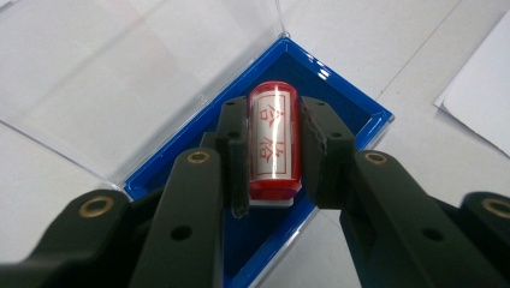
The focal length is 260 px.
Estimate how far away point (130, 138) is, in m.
0.162
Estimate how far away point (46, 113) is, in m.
0.168
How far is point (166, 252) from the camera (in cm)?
4.9
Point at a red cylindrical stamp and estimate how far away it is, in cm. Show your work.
Location: (273, 115)
Opposite edges: (274, 82), (274, 199)
Span in the image = 199 - 82 = 117 px
Physical span ≈ 4.9 cm
Depth = focal length · physical span / span in the image = 260 · 4.9 / 117 = 10.9 cm
